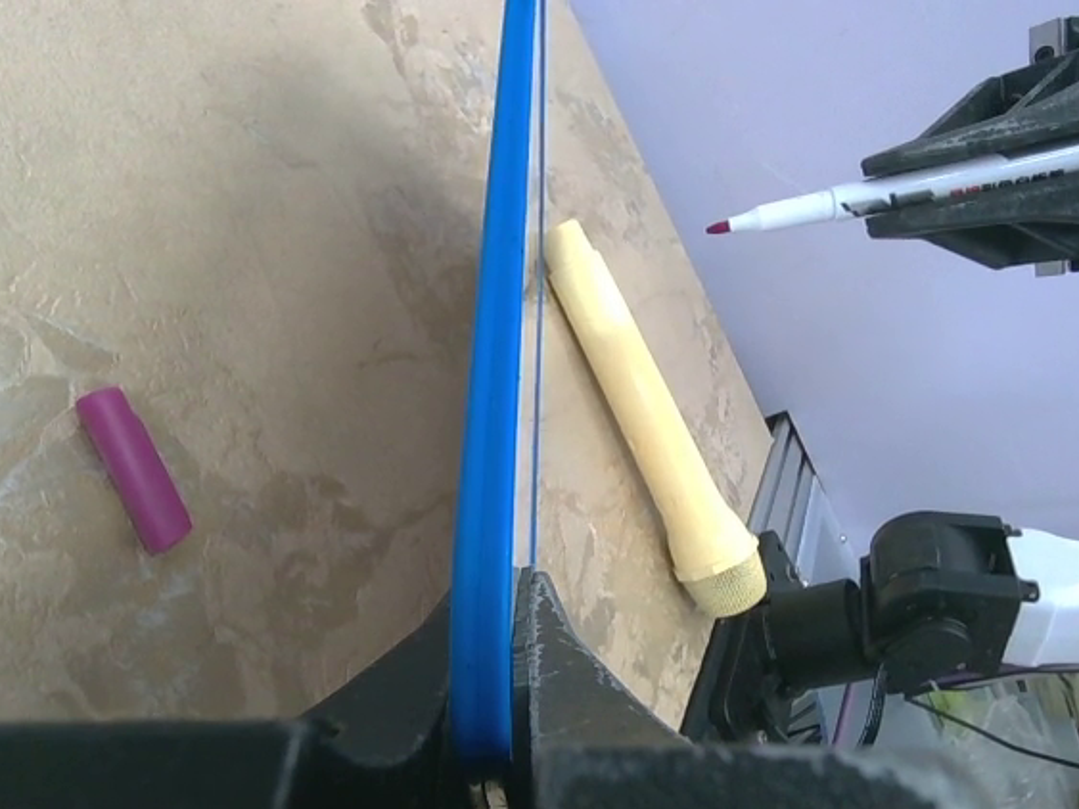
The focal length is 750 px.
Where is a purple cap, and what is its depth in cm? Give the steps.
Position in the image: (135, 470)
Opposite edges: (96, 391), (174, 545)
Size in the image = sqrt((174 - 96)**2 + (545 - 391)**2) = 173 px
Physical size ~ 4.2 cm
Distance from the camera = focal length * physical size / size in the image = 750 * 4.2 / 173 = 18.2 cm
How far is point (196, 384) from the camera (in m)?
0.213
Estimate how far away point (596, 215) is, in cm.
50.3
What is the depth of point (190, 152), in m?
0.236
